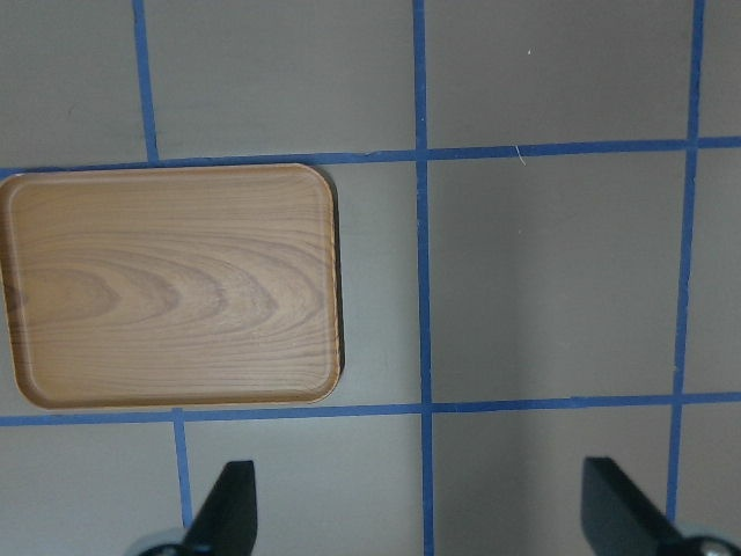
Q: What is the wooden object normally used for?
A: It is a tray, normally used for carrying or serving food and drinks.
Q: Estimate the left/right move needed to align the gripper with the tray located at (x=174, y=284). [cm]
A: 19.9 cm left to line up with the tray located at (x=174, y=284).
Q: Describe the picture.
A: An empty brown wood-grain tray lies on a grey surface marked with a grid of blue lines, with two dark gripper fingers at the bottom edge.
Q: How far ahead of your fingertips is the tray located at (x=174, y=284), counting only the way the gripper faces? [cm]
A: 34.4 cm along the approach axis.
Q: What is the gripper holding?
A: Nothing
